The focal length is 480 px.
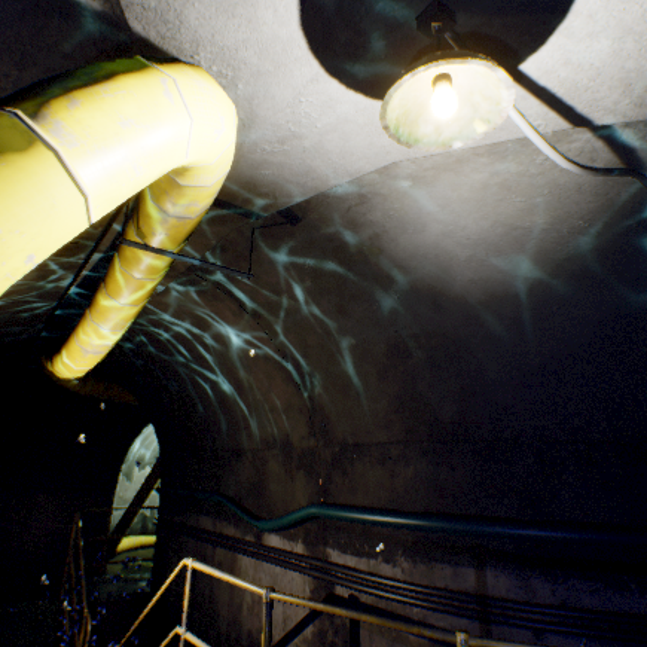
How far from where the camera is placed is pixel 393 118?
1856 mm

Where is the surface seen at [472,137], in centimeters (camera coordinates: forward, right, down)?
(192, 61, -77)

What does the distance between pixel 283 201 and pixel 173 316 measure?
10.3ft

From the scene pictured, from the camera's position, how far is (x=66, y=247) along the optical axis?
4208 mm

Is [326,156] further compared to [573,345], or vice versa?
[573,345]

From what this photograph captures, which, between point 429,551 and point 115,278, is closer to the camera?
point 115,278

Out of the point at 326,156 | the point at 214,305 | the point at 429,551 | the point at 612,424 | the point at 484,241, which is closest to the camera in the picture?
the point at 326,156

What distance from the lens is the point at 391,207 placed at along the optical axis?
133 inches

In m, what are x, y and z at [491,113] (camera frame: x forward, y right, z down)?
(1.82, 0.65, -0.82)

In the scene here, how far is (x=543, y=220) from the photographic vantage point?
3230mm

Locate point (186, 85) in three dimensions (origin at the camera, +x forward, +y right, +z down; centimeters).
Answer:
(162, -49, -86)

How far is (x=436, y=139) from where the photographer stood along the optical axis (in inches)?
77.6

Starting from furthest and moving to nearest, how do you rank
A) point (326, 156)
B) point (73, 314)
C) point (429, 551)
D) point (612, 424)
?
point (73, 314) → point (429, 551) → point (612, 424) → point (326, 156)

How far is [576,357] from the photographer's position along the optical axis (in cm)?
363

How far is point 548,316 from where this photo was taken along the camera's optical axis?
3.59 meters

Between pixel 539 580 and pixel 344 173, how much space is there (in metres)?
3.15

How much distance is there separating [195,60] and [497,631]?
4.19 metres

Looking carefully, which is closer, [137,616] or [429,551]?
[429,551]

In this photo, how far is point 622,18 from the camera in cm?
194

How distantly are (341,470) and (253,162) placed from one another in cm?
325

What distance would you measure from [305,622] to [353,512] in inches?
57.1

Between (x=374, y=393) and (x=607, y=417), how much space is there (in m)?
1.79

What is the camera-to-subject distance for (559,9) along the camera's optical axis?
6.24 feet
